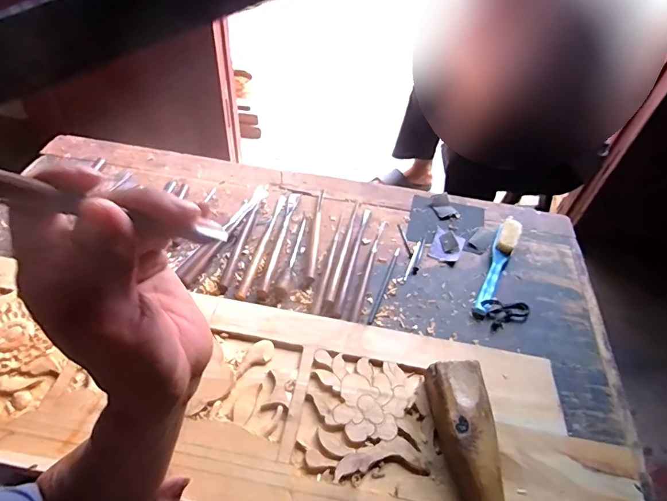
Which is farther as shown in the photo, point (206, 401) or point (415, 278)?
point (415, 278)

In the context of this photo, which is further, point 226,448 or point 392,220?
point 392,220

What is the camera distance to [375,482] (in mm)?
489

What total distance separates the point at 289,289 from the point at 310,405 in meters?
0.216

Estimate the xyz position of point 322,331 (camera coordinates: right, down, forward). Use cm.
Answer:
(-1.6, 11.4, 59.4)

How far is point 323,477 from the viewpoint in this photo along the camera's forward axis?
48.4 centimetres

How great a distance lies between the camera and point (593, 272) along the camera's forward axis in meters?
1.308

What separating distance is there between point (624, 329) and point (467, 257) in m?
0.745

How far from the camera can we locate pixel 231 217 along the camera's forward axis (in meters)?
0.810

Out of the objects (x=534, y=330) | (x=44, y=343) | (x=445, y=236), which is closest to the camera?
(x=44, y=343)

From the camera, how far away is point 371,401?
538 millimetres

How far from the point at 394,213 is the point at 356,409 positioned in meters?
0.422

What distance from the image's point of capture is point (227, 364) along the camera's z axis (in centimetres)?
55.7

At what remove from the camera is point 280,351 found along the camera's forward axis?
576mm

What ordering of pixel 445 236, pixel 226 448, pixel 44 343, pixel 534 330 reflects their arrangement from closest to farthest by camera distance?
pixel 226 448 → pixel 44 343 → pixel 534 330 → pixel 445 236

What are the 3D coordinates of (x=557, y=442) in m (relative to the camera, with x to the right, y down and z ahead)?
(0.274, 0.234, 0.518)

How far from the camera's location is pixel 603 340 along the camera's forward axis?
67.3 cm

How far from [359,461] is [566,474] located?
24.3cm

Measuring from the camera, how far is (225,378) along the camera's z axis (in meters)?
0.543

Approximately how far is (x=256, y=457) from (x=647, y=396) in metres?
1.099

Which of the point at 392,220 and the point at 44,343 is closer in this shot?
the point at 44,343

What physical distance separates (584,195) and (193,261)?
124.8 cm

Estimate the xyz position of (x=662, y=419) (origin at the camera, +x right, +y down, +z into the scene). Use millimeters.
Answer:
(827, 425, 1066)
